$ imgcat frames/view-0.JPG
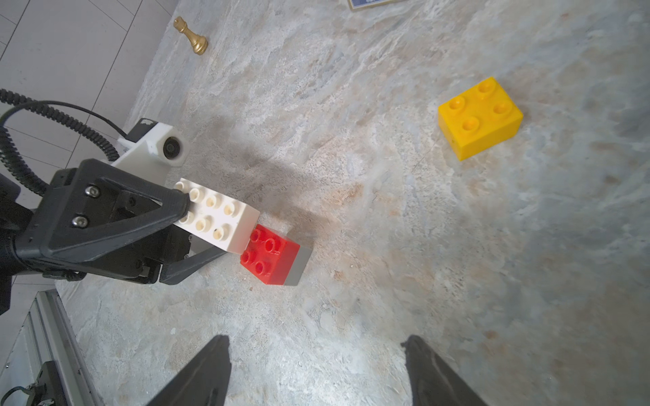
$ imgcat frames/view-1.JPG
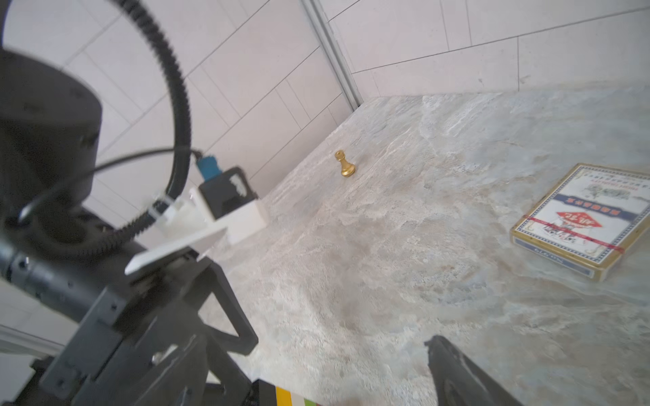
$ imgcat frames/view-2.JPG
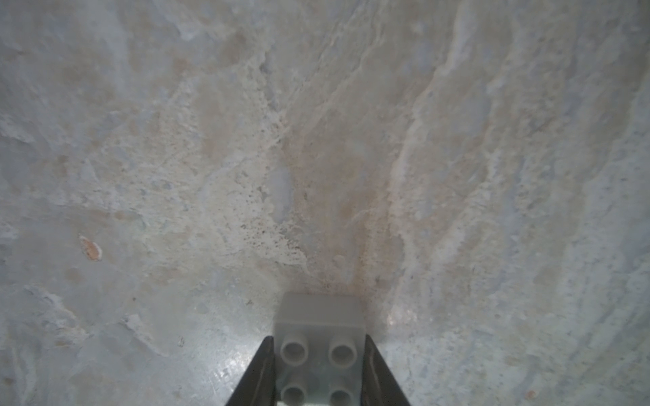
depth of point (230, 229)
Roughly 9.5 cm.
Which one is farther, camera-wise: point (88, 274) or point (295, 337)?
The more distant is point (88, 274).
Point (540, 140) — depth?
The depth is 8.4 cm.
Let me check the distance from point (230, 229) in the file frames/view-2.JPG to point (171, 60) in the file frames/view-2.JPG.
6.3 cm or so.
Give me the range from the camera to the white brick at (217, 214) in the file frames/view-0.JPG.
15.5 cm, roughly.
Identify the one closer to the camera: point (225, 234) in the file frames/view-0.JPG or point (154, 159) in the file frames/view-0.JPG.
I'd say point (225, 234) in the file frames/view-0.JPG.
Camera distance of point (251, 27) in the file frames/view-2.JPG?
It's 8.2 cm away.
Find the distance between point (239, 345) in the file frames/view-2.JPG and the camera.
Approximately 10.4 cm.
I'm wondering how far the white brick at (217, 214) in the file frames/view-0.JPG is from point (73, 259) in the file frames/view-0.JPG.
About 10.1 cm apart.
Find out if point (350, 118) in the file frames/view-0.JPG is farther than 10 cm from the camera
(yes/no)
yes
